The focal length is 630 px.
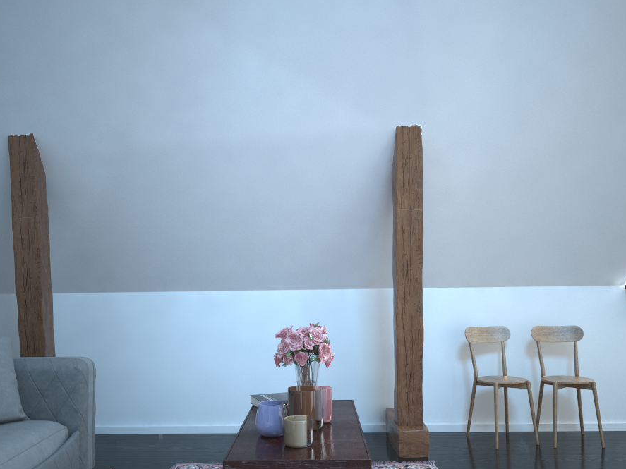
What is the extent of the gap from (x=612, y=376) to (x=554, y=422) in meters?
0.72

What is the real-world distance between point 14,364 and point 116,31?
1.82 metres

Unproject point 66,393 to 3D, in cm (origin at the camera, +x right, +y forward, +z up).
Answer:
(-127, 319, -82)

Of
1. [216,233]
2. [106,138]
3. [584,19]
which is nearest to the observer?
[584,19]

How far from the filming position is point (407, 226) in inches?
141

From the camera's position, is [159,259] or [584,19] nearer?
[584,19]

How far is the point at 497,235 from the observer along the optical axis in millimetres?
3990

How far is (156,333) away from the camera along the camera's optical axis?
167 inches

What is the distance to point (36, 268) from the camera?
3.61 meters

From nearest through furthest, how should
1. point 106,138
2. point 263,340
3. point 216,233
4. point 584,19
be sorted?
point 584,19 → point 106,138 → point 216,233 → point 263,340

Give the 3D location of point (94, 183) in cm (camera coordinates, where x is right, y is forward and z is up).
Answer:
(-132, 375, 31)

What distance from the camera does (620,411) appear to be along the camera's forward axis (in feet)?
13.7

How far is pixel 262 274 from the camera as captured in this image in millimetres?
4173

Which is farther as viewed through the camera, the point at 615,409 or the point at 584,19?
the point at 615,409

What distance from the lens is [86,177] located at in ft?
12.2

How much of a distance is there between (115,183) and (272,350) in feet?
4.93

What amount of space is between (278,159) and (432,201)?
0.98 metres

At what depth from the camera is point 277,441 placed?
2.01 metres

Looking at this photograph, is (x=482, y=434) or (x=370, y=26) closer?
(x=370, y=26)

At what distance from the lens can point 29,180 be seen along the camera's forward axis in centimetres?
357

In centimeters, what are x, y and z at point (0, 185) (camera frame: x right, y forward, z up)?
(-190, 375, 30)

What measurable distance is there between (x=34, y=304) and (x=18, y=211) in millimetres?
548

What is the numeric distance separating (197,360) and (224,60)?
202 centimetres
